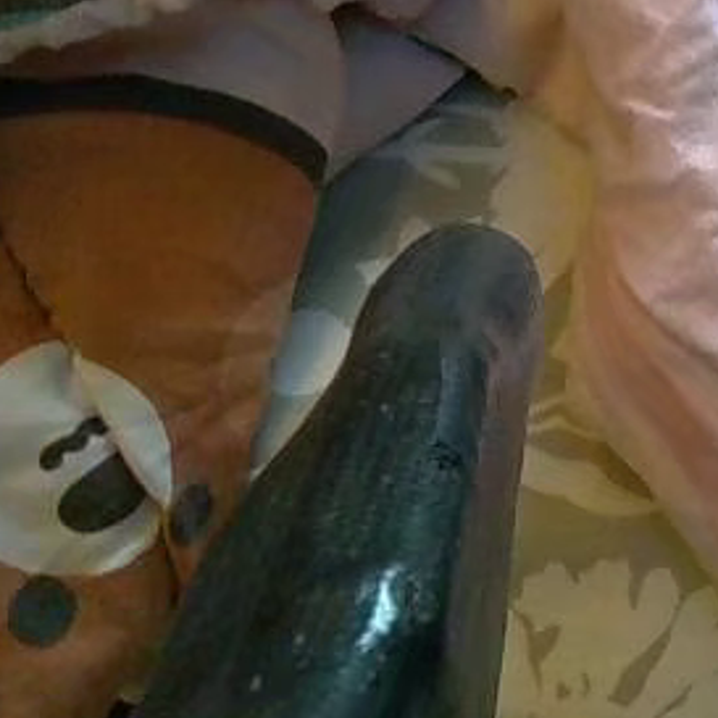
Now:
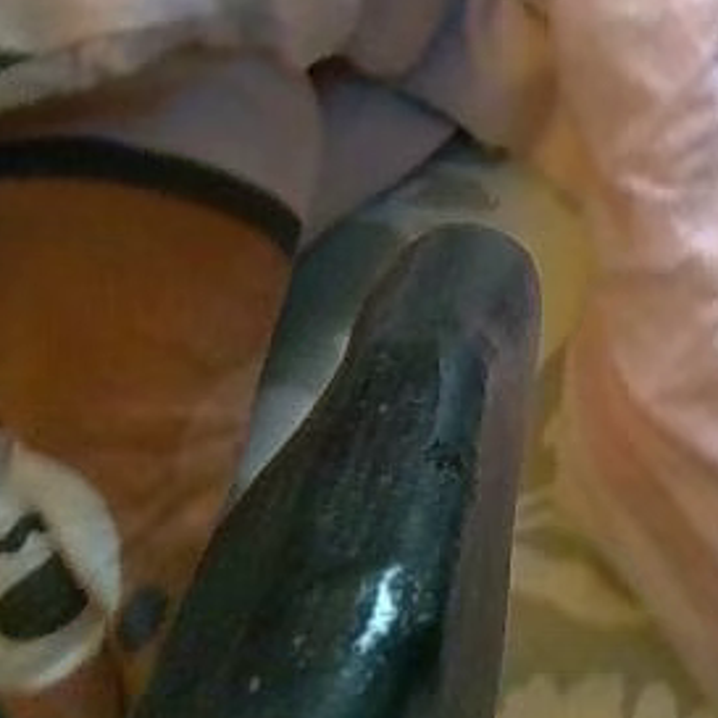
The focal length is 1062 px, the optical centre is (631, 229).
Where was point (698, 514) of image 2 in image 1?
[696, 403]
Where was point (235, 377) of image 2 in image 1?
[270, 295]
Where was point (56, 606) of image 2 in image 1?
[116, 500]
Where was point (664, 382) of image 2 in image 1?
[664, 283]
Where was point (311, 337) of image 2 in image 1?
[337, 263]
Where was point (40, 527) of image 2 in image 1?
[100, 429]
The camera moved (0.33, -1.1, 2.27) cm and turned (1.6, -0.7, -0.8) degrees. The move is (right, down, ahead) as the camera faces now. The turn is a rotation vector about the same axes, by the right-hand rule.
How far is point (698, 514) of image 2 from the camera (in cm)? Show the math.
In image 1: (696, 403)
Lens distortion: small
With the camera's turn undone = (696, 403) rotated by (-1.6, 0.7, 0.8) degrees = (707, 435)
Disparity in y = 435 − 514 = -79 px
Pixels from centre = 435 − 229 = 206 px
Depth = (focal length × move down − pixels from centre × move ahead) ÷ disparity = (1062 × (-1.1) − 206 × 2.27) ÷ (-79) = (-1168.2 − 467.62) ÷ (-79) = -1635.82 ÷ (-79) = 20.7 cm
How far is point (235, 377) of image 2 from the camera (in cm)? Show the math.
In image 1: (270, 295)
Lens distortion: small
With the camera's turn undone = (270, 295) rotated by (-1.6, 0.7, 0.8) degrees = (283, 320)
Disparity in y = 320 − 377 = -57 px
Pixels from centre = 320 − 229 = 91 px
Depth = (focal length × move down − pixels from centre × move ahead) ÷ disparity = (1062 × (-1.1) − 91 × 2.27) ÷ (-57) = (-1168.2 − 206.57) ÷ (-57) = -1374.77 ÷ (-57) = 24.1 cm
